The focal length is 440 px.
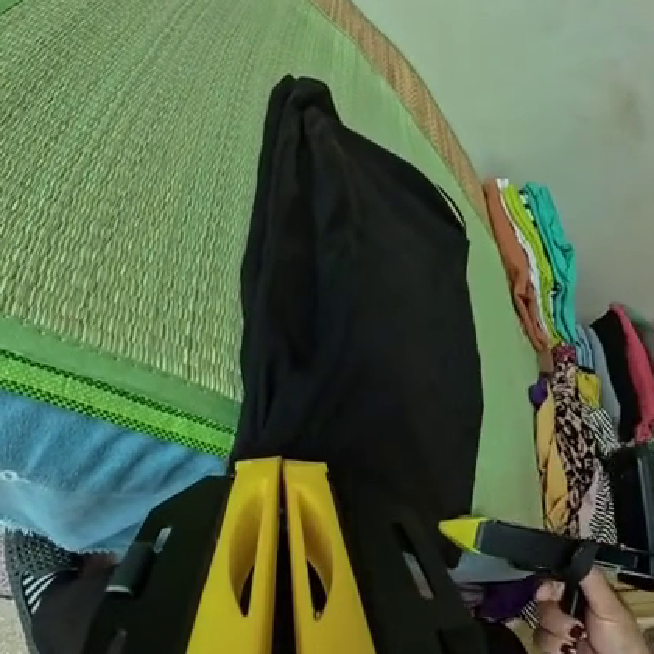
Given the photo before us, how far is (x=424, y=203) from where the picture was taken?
57.7 cm

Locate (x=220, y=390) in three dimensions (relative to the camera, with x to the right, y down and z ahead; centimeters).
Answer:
(-6.0, 3.4, 24.4)

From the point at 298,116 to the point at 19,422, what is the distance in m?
0.392

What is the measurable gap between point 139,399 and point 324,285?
0.171 meters

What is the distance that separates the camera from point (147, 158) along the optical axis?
0.276 m

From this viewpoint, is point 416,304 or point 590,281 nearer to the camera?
point 416,304

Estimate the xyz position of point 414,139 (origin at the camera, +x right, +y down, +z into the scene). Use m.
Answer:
(0.181, -0.394, 0.894)

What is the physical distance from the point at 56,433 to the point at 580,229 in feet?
6.132

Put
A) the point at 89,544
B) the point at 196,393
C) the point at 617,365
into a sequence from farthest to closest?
the point at 617,365, the point at 89,544, the point at 196,393

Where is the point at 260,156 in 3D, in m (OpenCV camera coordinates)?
(-0.055, -0.156, 0.392)

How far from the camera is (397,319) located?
40.9 cm

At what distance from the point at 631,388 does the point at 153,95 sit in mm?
1824

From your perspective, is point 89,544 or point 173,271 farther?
point 89,544

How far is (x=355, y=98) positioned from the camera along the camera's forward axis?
685mm

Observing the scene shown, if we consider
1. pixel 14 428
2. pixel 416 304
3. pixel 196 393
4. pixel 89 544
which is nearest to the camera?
pixel 14 428

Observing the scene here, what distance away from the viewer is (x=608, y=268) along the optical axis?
175.6cm

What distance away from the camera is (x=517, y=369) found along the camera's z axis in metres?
1.038

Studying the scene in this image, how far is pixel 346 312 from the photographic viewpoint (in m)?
0.337

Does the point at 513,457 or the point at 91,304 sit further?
the point at 513,457

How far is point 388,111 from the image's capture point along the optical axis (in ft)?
2.678

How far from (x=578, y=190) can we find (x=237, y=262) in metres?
1.565

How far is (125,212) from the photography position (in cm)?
24.2

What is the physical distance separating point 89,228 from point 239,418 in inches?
5.32
